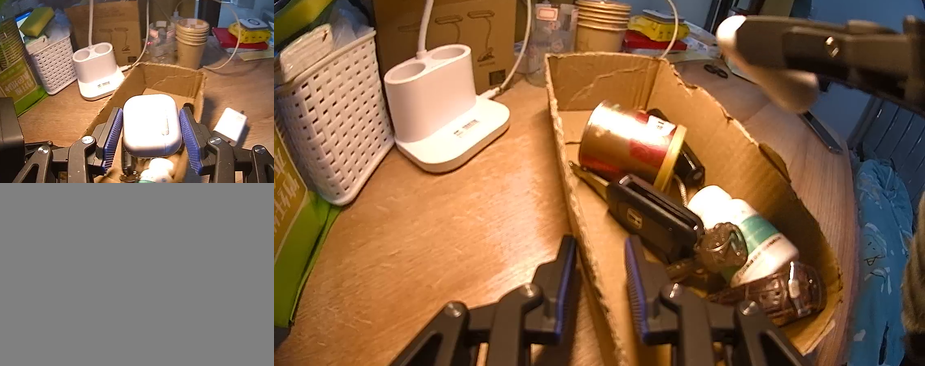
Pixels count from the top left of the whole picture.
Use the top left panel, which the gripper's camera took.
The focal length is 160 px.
For the white rounded earbud case @ (150, 122), the width is 4.1 cm.
In the comparison between the box @ (171, 78) and the white rounded earbud case @ (150, 122), the closer to the camera is the white rounded earbud case.
